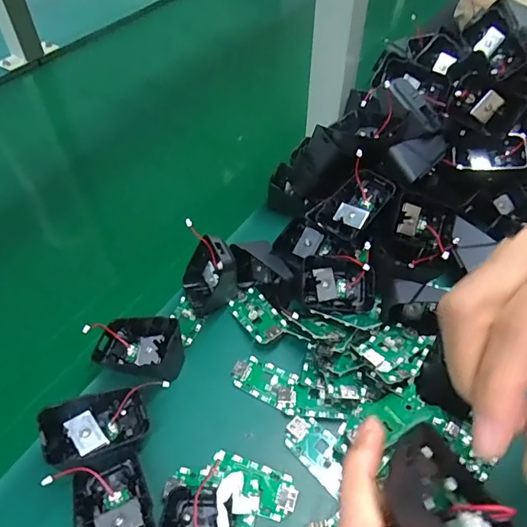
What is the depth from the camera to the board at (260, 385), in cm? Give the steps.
Edge pixels: (233, 366), (296, 398)
True span across the line of sight ≈ 5.6 cm
Span in pixels = √((296 - 233)² + (398 - 366)²) = 71 px
Focal length ≈ 450 px
Depth = focal length × true span / span in pixels = 450 × 5.6 / 71 = 35.5 cm
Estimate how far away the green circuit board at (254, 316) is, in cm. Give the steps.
Edge pixels: (240, 294), (278, 338)
True span across the line of sight ≈ 5.2 cm
Span in pixels = √((278 - 240)² + (338 - 294)²) = 58 px
Depth = focal length × true span / span in pixels = 450 × 5.2 / 58 = 40.3 cm
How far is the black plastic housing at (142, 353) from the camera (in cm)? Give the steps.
Edge pixels: (91, 354), (185, 354)
True span across the line of sight ≈ 7.6 cm
Span in pixels = 185 - 91 = 94 px
Depth = focal length × true span / span in pixels = 450 × 7.6 / 94 = 36.4 cm
